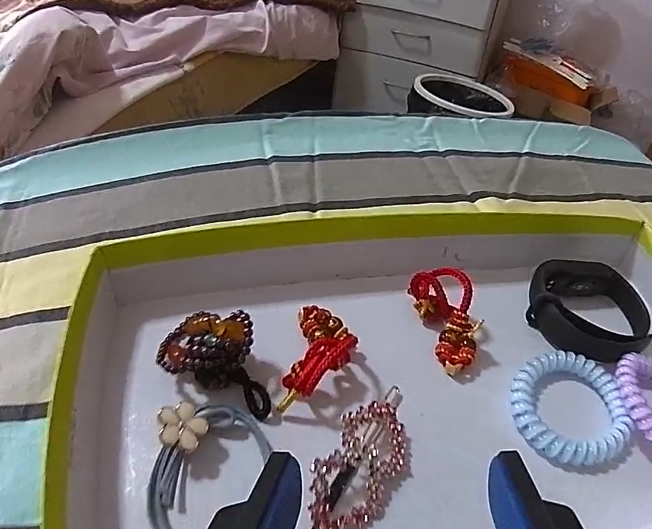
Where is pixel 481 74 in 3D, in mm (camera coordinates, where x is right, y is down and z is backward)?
(392, -519, -1159)

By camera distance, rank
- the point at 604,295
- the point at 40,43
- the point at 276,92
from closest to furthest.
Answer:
the point at 604,295
the point at 40,43
the point at 276,92

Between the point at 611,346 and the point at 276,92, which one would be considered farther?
the point at 276,92

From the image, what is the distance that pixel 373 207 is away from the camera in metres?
0.262

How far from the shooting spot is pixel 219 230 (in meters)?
0.193

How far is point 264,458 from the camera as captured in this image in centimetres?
14.8

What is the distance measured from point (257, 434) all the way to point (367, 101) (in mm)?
1261

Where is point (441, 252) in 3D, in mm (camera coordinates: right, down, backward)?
(53, -6, -216)

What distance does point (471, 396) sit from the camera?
17.2 centimetres

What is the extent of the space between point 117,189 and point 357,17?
108.7 centimetres

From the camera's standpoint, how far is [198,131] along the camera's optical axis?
1.024ft

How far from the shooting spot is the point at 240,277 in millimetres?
204

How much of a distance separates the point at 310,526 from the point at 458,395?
0.249 ft

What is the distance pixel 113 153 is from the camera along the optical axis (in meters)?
0.294

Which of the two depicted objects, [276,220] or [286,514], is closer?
[286,514]

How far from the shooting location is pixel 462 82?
3.651 feet

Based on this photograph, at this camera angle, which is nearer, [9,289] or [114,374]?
[114,374]

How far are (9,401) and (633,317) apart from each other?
289mm

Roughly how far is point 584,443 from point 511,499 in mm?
83

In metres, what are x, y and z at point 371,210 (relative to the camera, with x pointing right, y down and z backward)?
(0.024, -0.030, -0.261)

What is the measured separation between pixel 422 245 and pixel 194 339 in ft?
0.357

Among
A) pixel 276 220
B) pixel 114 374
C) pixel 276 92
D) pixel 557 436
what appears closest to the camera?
pixel 557 436

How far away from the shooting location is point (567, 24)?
1.249m
